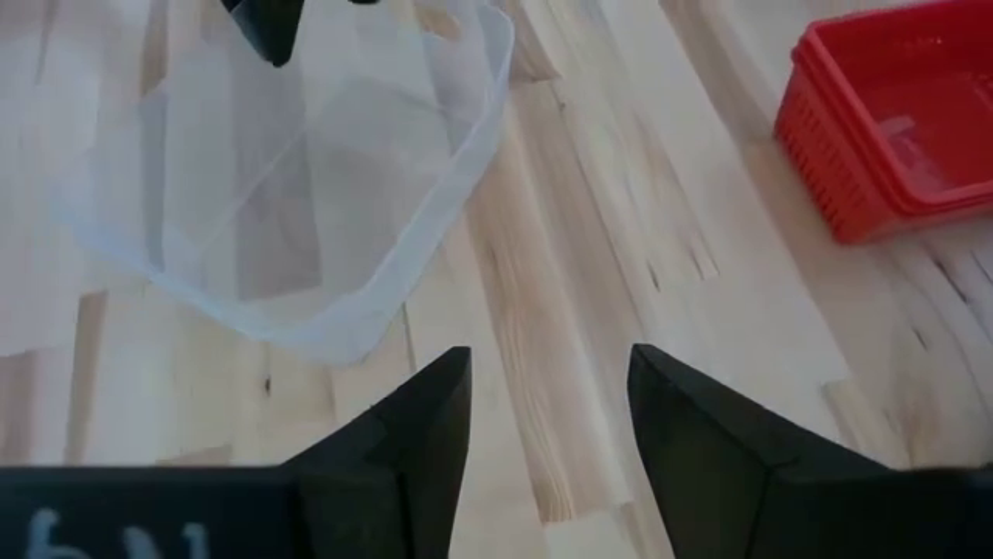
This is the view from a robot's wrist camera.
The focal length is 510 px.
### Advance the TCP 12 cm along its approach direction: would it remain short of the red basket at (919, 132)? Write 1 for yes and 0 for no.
1

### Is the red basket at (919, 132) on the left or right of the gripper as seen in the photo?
right

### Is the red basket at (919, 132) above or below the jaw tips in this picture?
above

